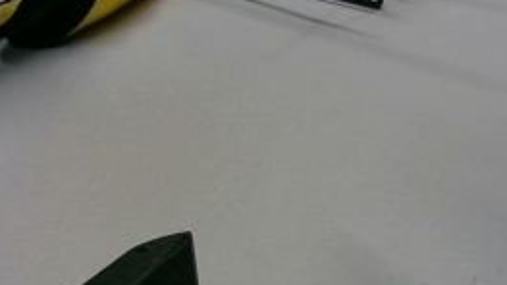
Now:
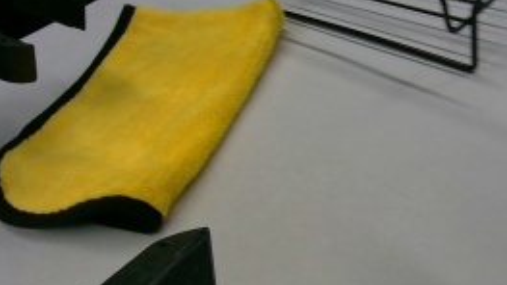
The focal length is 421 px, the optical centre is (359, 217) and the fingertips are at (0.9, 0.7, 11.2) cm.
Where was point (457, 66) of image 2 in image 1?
[361, 2]
